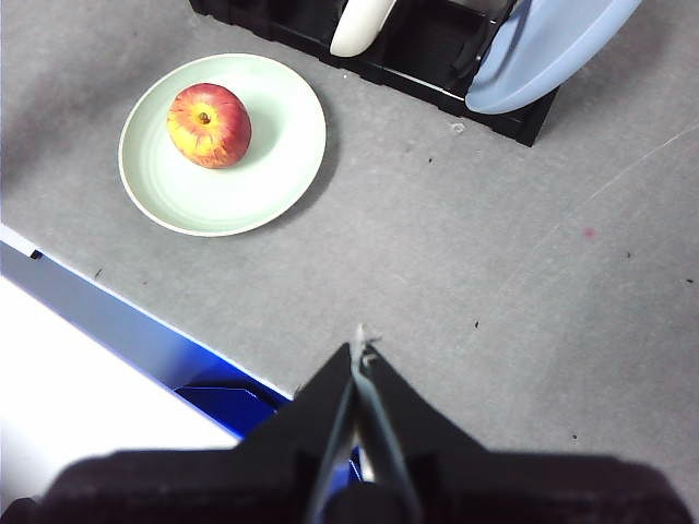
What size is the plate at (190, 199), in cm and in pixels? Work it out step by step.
True size ≈ 19.8 cm
Edge pixels: (119, 145), (324, 145)
Size in the image = 324 - 119 = 205 px
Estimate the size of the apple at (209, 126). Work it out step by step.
True size ≈ 7.3 cm
Edge pixels: (209, 83), (209, 167)
Size in the image = 167 - 83 = 84 px
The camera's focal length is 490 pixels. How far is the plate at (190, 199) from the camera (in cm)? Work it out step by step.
Distance from the camera = focal length × true size / size in the image = 490 × 19.8 / 205 = 47.3 cm
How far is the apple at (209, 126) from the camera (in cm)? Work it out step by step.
Distance from the camera = focal length × true size / size in the image = 490 × 7.3 / 84 = 42.6 cm
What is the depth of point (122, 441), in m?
0.411
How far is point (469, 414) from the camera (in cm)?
40.2
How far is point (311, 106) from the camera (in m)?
0.484
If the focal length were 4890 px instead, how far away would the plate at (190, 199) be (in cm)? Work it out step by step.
Distance from the camera = focal length × true size / size in the image = 4890 × 19.8 / 205 = 472.3 cm
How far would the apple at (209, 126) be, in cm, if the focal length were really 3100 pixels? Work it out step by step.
Distance from the camera = focal length × true size / size in the image = 3100 × 7.3 / 84 = 269.4 cm
